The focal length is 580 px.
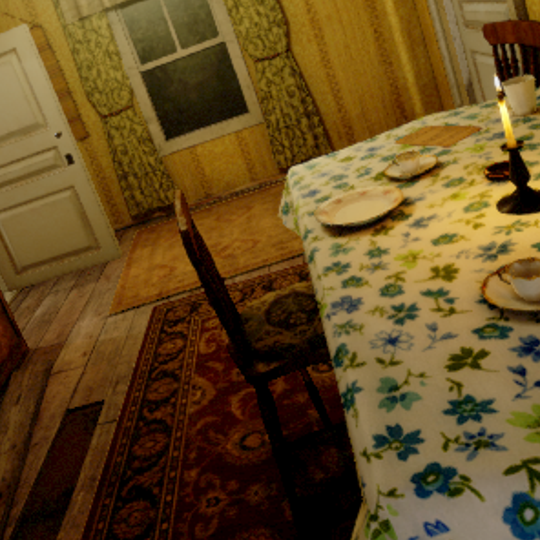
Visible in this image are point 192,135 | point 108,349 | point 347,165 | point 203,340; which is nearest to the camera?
point 347,165

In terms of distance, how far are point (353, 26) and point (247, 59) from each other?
0.96 m

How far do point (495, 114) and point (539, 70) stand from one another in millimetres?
636

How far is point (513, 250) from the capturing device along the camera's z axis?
5.16 feet

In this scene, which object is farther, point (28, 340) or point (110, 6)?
point (110, 6)

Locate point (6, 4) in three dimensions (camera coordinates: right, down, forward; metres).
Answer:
(-2.41, -2.43, 4.76)

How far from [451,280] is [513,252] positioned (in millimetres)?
173

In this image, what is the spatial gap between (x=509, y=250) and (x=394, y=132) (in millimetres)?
1333

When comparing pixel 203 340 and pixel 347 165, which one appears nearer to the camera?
pixel 347 165

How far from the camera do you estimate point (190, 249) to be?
1724 millimetres

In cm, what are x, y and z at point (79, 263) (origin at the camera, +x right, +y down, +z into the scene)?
(-167, -6, 498)

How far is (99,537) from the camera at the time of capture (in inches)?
92.7

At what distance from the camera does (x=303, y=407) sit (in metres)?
2.68

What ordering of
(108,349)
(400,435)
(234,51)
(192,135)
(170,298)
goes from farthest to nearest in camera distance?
1. (192,135)
2. (234,51)
3. (170,298)
4. (108,349)
5. (400,435)

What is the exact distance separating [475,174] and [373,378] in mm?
1049

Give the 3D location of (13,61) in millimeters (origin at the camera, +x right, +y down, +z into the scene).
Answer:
(-2033, -1652, 4198)

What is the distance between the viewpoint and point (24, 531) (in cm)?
253

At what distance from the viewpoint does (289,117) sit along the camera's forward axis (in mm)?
5257

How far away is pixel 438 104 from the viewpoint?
5.37 meters

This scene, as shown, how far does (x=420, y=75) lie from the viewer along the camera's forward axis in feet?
17.2

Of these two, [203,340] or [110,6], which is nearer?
[203,340]

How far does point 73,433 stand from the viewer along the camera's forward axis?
3.03 metres

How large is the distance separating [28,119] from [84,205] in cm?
86
